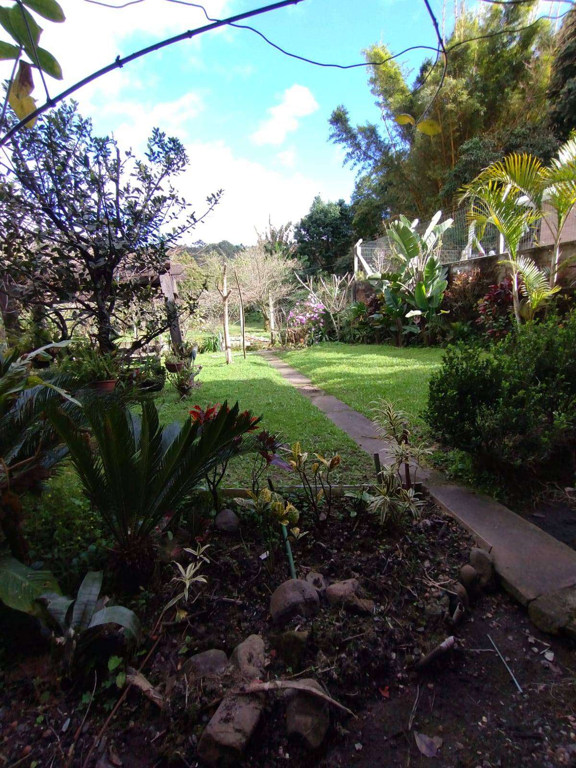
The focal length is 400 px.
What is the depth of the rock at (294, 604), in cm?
164.7
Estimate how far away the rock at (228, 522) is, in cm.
221.1
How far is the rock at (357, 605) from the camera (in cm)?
167.9
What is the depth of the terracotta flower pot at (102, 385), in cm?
437.5
